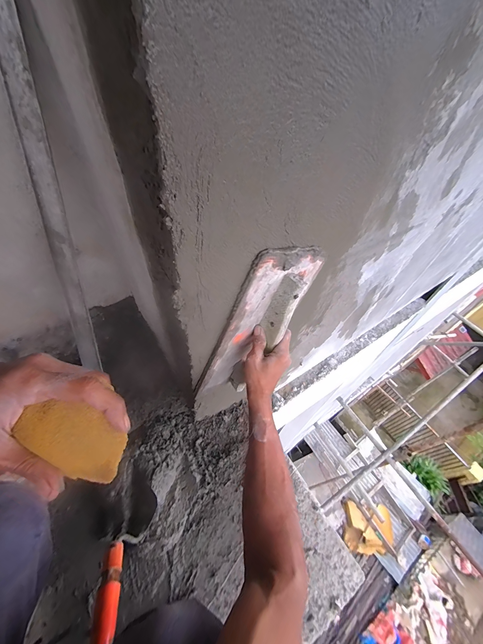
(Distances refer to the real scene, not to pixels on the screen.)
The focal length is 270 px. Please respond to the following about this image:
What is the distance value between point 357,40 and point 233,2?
119mm

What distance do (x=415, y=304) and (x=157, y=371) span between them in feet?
4.878

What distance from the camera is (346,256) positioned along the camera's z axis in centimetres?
48.3

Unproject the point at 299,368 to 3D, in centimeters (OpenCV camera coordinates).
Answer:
(19.1, 15.4, 88.4)

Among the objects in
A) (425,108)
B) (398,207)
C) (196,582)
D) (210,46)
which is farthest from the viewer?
(196,582)

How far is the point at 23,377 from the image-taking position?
0.593 ft

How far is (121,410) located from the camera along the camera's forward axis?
200 millimetres

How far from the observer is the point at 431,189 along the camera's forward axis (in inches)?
18.93

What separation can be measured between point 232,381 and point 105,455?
0.358 m

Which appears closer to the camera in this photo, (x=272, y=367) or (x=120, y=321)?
(x=272, y=367)

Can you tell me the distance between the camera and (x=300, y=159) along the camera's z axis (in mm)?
263

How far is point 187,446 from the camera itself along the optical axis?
0.661 metres

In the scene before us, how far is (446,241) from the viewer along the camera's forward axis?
2.584 ft

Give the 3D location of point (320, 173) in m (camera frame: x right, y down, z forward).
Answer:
(0.087, -0.162, 0.293)

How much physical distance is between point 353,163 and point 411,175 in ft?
0.539

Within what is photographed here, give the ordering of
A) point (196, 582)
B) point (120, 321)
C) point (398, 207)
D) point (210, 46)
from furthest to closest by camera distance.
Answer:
point (120, 321) → point (196, 582) → point (398, 207) → point (210, 46)

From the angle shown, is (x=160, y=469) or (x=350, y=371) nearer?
(x=160, y=469)

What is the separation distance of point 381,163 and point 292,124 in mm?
176

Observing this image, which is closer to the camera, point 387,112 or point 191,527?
point 387,112

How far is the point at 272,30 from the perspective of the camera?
0.575ft

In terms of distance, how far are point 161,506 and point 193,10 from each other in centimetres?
72.3

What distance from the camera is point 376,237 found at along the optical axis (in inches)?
19.45

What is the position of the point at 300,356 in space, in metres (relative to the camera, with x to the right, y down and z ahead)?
(0.175, 0.103, 0.792)
